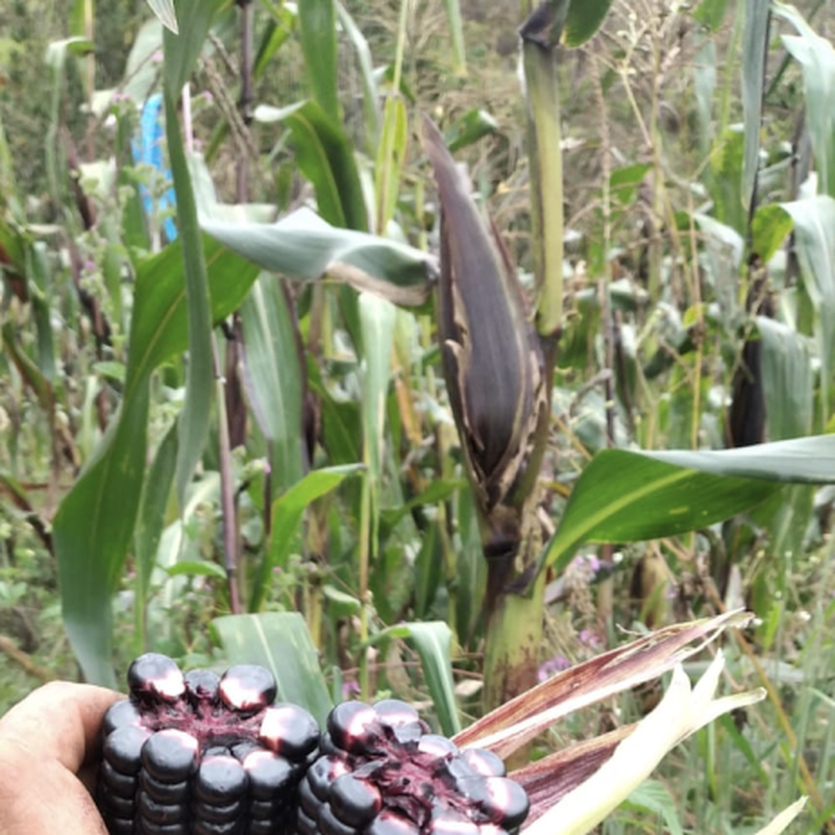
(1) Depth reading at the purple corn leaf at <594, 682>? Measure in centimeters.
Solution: Approx. 51 cm
